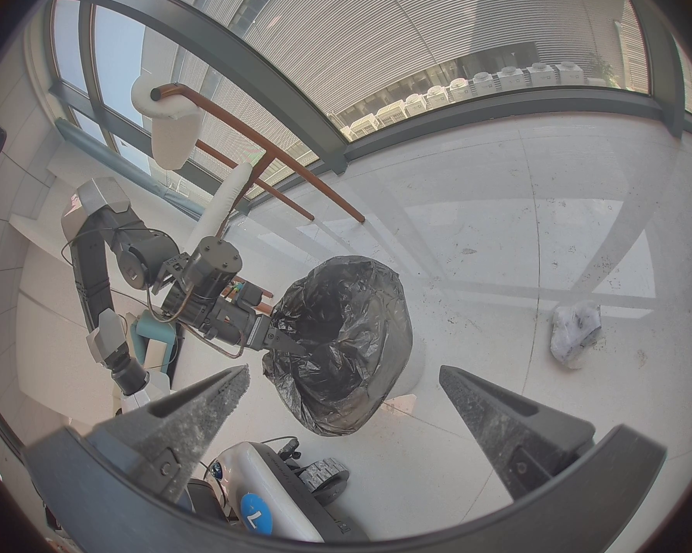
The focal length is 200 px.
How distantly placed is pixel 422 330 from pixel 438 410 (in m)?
0.182

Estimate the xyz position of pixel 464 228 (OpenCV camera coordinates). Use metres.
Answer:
(0.302, -0.121, 0.459)

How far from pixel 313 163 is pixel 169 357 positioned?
282.1 centimetres

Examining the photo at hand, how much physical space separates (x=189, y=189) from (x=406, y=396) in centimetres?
300.7

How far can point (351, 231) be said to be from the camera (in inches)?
29.20

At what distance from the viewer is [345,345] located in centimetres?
24.8

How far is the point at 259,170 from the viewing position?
0.486m

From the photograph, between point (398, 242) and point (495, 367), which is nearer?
point (495, 367)

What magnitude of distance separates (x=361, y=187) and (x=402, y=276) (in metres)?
0.476

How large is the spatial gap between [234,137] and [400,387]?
1588 millimetres

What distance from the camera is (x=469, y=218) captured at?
45.6 cm

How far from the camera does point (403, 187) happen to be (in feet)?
2.137

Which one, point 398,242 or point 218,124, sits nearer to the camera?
point 398,242

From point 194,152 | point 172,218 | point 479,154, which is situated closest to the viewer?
point 479,154

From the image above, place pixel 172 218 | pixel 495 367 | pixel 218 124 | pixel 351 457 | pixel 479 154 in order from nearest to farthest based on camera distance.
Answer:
pixel 495 367 < pixel 351 457 < pixel 479 154 < pixel 218 124 < pixel 172 218

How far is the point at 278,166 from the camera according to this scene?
1.281 meters

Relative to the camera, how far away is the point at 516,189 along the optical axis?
38.7 cm

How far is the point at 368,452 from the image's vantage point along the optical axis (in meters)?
0.389

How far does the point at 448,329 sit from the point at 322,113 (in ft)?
3.418

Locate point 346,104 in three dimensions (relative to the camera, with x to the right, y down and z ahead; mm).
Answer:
(0, -773, 724)

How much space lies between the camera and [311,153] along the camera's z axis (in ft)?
3.510

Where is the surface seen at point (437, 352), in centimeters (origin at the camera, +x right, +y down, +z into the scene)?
(19.9, 16.6, 40.0)

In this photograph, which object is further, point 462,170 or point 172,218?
point 172,218
